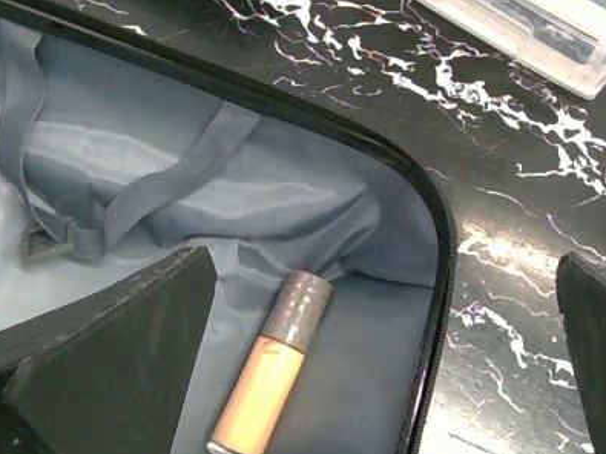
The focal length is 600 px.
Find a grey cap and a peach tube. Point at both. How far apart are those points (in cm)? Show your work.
Grey cap: pixel (303, 298), depth ~ 37.5 cm
Peach tube: pixel (244, 427), depth ~ 34.2 cm
Gap in the image plane ~ 7.4 cm
Depth gap = 37.5 - 34.2 = 3.3 cm
Distance = sqrt(gap in the image plane**2 + depth gap**2) = sqrt(7.4**2 + 3.3**2) = 8.1 cm
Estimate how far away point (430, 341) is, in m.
0.301
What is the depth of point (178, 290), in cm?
12.7
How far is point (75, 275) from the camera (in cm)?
35.2
